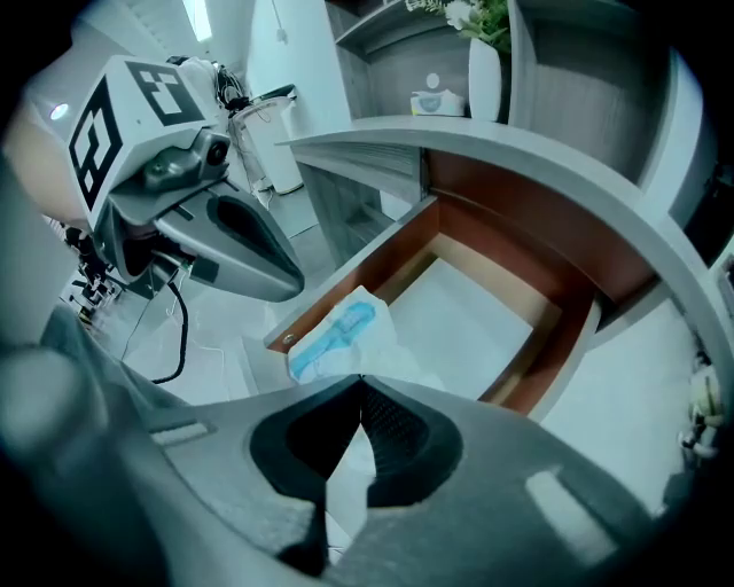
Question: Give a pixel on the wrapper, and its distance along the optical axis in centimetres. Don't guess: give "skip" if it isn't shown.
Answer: <335, 336>, 13.2 centimetres

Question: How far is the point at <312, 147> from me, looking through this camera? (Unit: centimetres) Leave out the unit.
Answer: 33.7

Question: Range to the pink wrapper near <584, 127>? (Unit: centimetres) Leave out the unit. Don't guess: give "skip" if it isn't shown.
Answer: skip

